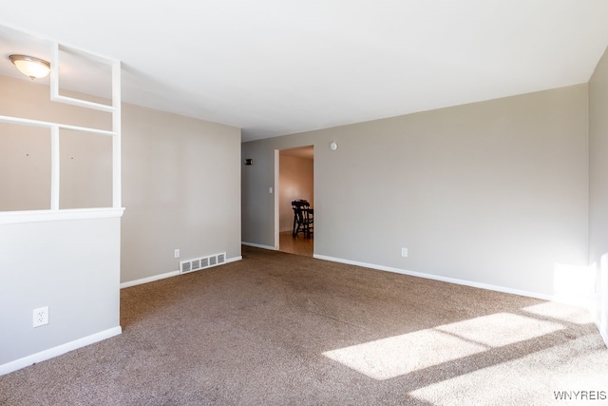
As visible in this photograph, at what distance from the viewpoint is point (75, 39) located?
2.13 meters

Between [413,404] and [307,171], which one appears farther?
[307,171]

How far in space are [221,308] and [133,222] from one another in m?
1.73

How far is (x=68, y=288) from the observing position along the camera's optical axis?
6.97ft

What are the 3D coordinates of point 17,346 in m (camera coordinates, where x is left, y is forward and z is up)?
(1.88, 1.89, -0.94)

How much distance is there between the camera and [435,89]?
3.13 metres

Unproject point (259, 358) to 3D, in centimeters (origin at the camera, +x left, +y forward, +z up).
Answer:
(31, 199, -108)

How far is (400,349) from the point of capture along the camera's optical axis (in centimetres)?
211

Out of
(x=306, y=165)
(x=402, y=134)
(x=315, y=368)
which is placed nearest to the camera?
(x=315, y=368)

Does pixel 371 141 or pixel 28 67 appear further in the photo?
pixel 371 141

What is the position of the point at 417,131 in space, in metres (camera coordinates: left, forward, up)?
(-1.56, 3.96, 0.98)

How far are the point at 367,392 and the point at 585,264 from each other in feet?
9.31

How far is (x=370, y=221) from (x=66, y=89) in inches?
162

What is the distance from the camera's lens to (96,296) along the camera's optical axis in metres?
2.27

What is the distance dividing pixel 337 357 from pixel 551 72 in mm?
3161

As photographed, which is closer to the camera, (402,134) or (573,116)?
(573,116)

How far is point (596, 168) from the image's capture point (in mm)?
2568

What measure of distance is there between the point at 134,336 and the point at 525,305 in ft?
12.0

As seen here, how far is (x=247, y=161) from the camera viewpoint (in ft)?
20.1

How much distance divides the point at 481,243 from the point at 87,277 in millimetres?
4040

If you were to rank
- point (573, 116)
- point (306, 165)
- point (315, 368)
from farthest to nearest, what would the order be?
point (306, 165)
point (573, 116)
point (315, 368)

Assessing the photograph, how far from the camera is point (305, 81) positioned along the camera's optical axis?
289 centimetres

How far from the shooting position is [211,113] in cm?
405
